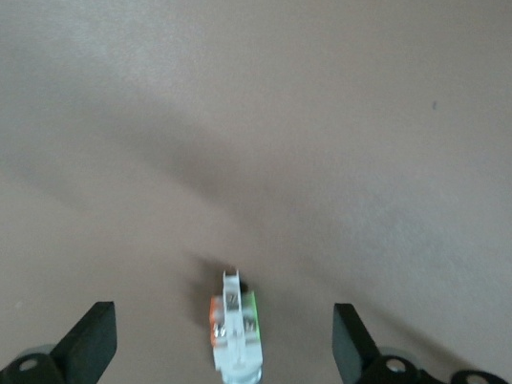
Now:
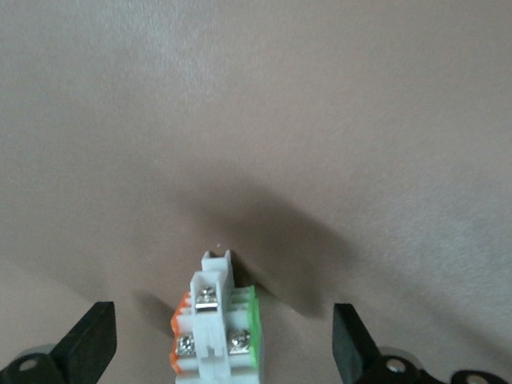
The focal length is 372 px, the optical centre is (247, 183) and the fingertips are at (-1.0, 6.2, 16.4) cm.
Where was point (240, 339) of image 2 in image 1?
[251, 324]
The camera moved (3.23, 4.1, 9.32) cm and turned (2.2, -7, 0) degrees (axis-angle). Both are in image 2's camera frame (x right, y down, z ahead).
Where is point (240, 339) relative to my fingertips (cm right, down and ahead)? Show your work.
In image 1: (251, 324)
Lens distortion: small
Corrected for the turn = (251, 324) rotated by (-2.2, 7, 0) degrees = (297, 342)
Disparity in x = 297 − 240 = 57 px
Pixels from centre = 297 − 247 = 50 px
Depth = (focal length × move right − pixels from centre × move ahead) / disparity = (372 × 3.23 − 50 × 9.32) / 57 = (1201.56 − 466) / 57 = 735.56 / 57 = 12.9 cm
Right of the camera = (x − centre x) × depth / focal length = (240 − 247) × 12.9 / 372 = -0.2 cm
Down from the camera = (y − centre y) × depth / focal length = (339 − 183) × 12.9 / 372 = 5.4 cm
Offset = (right, down, depth) − fingertips = (-0.2, 5.4, 12.9) − (-1.0, 6.2, 16.4) = (0.8, -0.8, -3.5) cm
Between the fingers? maybe
